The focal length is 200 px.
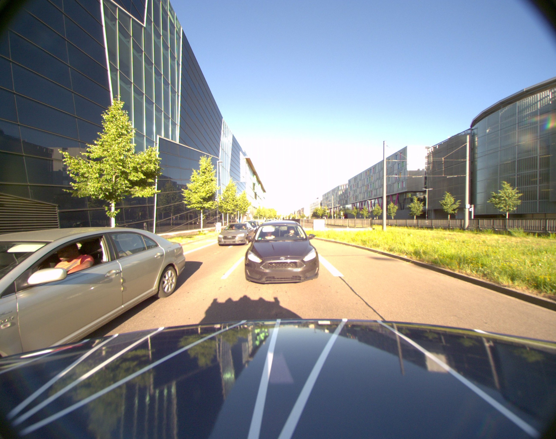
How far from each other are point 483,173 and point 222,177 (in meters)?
56.8

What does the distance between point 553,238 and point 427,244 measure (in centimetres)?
1170

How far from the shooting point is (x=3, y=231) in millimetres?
8363

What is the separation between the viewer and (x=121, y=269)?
2934 millimetres

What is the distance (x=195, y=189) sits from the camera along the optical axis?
18.1m

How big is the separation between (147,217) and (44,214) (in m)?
7.57

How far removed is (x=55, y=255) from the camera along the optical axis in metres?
2.25

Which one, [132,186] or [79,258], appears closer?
[79,258]

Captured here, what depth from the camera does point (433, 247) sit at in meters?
8.86

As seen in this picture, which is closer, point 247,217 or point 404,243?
point 404,243

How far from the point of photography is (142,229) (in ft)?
54.9

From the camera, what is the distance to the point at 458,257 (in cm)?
704

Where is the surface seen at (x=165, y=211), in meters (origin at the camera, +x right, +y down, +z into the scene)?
(-11.70, -1.08, 20.10)

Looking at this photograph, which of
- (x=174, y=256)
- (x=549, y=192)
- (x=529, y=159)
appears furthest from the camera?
(x=529, y=159)

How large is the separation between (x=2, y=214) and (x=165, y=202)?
11754mm

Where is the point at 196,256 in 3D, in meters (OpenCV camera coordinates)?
(-4.00, 1.66, 9.44)

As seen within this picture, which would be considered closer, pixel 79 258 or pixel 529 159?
pixel 79 258

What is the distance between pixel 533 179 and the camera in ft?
115

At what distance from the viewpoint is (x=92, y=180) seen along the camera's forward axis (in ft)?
25.0

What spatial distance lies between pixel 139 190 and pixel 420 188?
84470mm

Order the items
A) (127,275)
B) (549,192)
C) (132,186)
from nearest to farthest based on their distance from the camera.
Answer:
(127,275)
(132,186)
(549,192)

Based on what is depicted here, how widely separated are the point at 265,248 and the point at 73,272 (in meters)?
3.24

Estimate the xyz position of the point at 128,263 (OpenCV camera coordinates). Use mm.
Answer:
(-2403, 671, 3110)
